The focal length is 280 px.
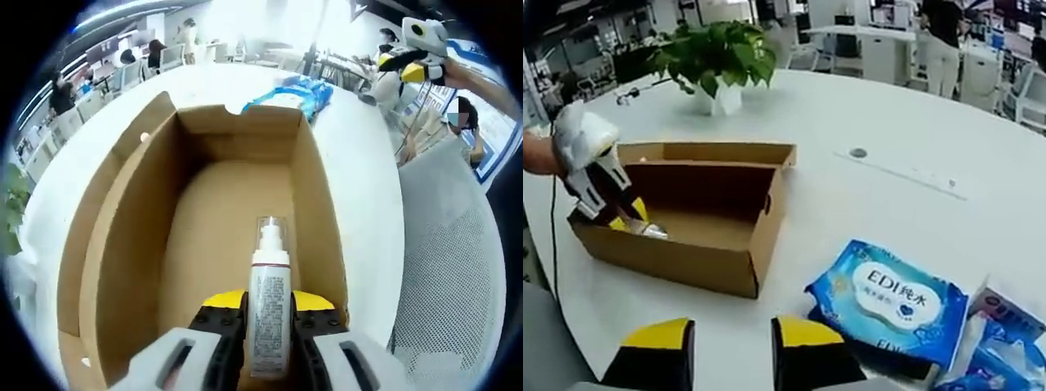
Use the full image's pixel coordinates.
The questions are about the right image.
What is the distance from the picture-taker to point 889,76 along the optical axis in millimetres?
2806

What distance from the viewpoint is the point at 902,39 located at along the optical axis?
2.488m

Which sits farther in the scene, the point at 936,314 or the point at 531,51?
the point at 531,51

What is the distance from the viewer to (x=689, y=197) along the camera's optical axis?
464 mm

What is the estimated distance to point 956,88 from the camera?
2.201 metres

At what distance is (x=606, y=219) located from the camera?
316 millimetres

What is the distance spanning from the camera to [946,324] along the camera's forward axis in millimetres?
229

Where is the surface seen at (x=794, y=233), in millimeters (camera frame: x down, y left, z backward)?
(55, -16, -405)

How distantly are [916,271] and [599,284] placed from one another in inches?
17.13

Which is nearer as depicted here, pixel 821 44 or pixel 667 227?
pixel 667 227

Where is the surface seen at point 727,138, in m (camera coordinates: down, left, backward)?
(-0.145, 0.141, -0.671)

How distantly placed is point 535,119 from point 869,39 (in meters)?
3.374

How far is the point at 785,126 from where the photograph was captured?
2.280 ft

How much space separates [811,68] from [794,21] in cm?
321.7

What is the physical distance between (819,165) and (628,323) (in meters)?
0.433

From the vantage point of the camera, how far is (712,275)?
12.05 inches

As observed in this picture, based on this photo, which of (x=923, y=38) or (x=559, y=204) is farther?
(x=923, y=38)
